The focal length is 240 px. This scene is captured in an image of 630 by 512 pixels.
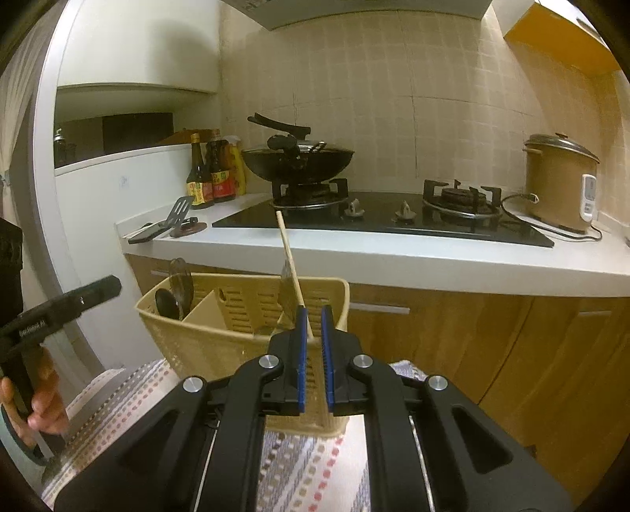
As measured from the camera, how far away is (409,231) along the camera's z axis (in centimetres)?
38.3

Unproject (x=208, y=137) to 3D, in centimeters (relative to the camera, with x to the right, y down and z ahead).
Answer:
(-45.0, -51.2, 88.2)

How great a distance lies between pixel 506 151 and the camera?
607 mm

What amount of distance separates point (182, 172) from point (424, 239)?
2.742ft

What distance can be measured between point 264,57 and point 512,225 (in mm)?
1060

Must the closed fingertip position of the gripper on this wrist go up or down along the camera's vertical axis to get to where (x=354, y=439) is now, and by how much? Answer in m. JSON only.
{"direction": "down", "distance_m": 0.140}

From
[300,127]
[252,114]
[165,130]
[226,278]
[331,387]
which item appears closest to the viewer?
[331,387]

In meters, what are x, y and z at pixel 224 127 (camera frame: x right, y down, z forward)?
(-0.401, -0.579, 0.929)

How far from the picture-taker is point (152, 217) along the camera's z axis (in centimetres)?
65.6

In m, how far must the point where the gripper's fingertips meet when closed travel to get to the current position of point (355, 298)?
0.249

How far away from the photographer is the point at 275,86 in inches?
31.36

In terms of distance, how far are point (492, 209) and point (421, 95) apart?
483 mm

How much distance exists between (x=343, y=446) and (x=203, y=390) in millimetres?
191

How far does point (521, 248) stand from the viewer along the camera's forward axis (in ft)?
0.961

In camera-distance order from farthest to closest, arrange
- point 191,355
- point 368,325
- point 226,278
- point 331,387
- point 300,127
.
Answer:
point 300,127, point 368,325, point 226,278, point 191,355, point 331,387

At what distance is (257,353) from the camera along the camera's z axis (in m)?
0.140

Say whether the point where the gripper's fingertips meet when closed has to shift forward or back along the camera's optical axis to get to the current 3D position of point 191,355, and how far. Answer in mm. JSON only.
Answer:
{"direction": "forward", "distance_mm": 40}

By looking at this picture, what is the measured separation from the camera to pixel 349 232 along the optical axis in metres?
0.403

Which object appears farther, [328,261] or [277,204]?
[277,204]

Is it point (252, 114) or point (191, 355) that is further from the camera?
point (252, 114)

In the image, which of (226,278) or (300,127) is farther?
(300,127)

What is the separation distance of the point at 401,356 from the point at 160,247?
1.824ft

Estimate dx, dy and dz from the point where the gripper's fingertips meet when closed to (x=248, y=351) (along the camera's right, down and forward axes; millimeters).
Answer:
(-42, 24, 12)

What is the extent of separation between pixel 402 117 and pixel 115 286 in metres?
0.898

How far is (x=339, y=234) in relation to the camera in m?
0.402

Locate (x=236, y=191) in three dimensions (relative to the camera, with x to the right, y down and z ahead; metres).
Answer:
(-0.319, -0.272, 0.954)

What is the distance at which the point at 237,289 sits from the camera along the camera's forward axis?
0.218m
